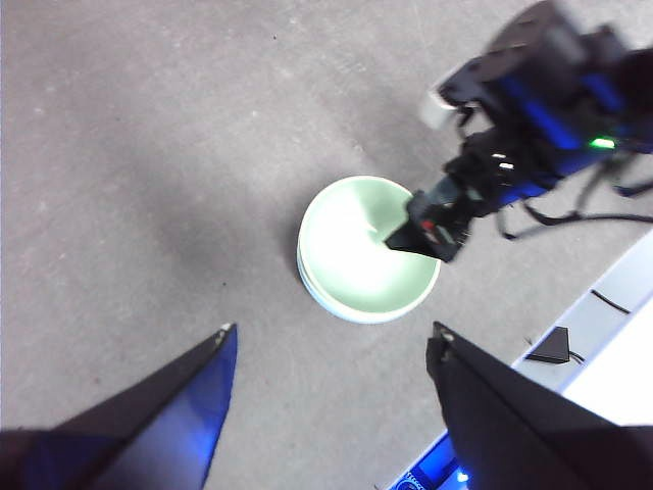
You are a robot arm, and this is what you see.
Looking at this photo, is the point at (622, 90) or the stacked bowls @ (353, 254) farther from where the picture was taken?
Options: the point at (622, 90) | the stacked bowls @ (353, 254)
the stacked bowls @ (353, 254)
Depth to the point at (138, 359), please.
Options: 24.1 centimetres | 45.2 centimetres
45.2 centimetres
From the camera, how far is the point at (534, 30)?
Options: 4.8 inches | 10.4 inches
10.4 inches
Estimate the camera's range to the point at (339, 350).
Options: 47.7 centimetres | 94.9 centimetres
47.7 centimetres
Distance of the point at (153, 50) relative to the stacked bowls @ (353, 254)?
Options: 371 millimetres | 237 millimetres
371 millimetres
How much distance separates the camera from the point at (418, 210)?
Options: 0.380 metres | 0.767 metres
0.380 metres
